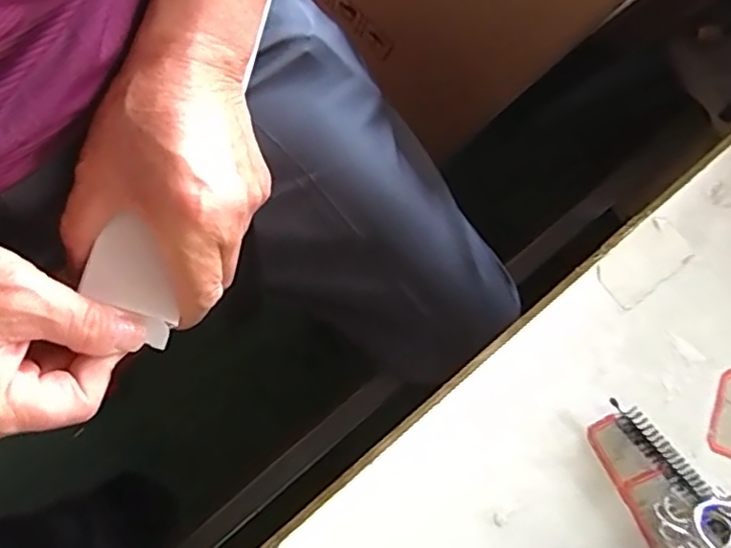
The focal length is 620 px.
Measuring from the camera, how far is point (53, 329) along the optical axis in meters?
0.255

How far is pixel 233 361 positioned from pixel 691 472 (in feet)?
1.964

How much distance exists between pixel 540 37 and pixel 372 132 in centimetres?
22.6

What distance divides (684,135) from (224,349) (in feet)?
2.163

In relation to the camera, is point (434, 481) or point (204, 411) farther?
point (204, 411)

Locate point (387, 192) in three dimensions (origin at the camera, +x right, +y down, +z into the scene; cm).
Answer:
(1.2, -5.8, 44.1)

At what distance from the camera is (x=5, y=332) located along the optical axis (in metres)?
0.244

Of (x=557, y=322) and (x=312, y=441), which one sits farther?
(x=312, y=441)

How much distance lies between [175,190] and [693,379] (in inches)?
9.44

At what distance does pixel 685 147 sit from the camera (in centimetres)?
88.4

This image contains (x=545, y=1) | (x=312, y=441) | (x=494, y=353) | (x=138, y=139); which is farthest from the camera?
(x=312, y=441)

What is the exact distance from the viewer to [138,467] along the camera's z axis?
73.1cm

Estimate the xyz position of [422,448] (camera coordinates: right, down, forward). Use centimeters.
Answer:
(2.1, 7.3, 27.8)

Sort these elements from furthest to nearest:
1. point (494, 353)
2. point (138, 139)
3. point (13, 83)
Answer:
point (494, 353), point (138, 139), point (13, 83)

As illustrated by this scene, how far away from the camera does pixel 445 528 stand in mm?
275

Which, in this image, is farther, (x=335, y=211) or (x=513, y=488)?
(x=335, y=211)

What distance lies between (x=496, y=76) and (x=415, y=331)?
307 millimetres

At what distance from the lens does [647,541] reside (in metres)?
0.289

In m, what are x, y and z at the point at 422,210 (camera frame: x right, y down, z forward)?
(0.037, -0.046, 0.456)

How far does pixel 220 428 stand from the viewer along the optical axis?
0.784 meters

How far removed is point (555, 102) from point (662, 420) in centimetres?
84.2

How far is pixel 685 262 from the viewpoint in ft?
1.027

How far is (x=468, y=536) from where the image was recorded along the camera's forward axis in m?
0.276
